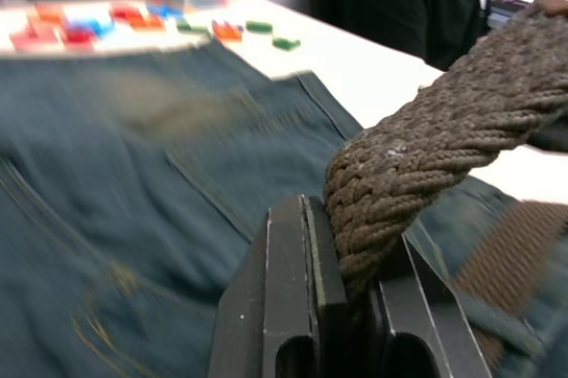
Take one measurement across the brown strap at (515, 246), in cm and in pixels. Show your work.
Real size ≈ 3.2 cm
Endpoints: (492, 230), (542, 264)
Size in the image = √((542 - 492)² + (264 - 230)²) = 60 px
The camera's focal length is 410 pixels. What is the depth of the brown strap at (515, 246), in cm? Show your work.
Depth = focal length · real size / size in the image = 410 · 3.2 / 60 = 21.9 cm
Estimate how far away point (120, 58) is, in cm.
42.0
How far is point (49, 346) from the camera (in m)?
0.17
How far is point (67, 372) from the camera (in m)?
0.16
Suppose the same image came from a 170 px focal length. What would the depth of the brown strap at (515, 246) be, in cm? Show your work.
Depth = focal length · real size / size in the image = 170 · 3.2 / 60 = 9.1 cm
